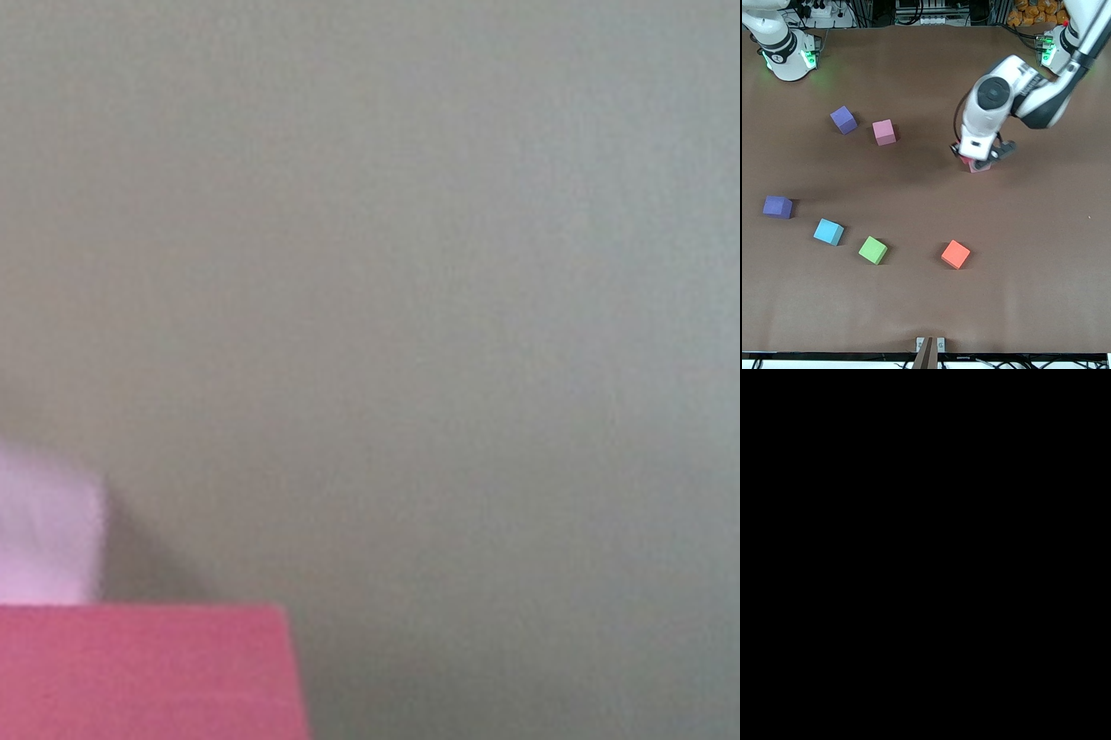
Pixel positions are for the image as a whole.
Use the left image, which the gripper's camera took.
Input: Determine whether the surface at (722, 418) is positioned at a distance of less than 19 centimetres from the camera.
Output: No.
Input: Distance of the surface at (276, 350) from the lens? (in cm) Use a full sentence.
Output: Relative to the camera, the surface at (276, 350) sits at a depth of 27.6 centimetres.
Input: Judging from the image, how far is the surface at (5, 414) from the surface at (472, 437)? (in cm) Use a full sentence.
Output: The vector from the surface at (5, 414) to the surface at (472, 437) has a length of 10.5 centimetres.
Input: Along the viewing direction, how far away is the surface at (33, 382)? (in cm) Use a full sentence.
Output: The scene depth at the surface at (33, 382) is 26.9 centimetres.
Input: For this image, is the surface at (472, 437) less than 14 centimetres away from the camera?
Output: No.
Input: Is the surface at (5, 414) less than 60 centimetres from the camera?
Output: Yes.
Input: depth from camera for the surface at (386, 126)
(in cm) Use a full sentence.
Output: The surface at (386, 126) is at a depth of 26.9 centimetres.
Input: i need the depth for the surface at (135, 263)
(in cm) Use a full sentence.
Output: In this image, the depth of the surface at (135, 263) is roughly 26.7 centimetres.
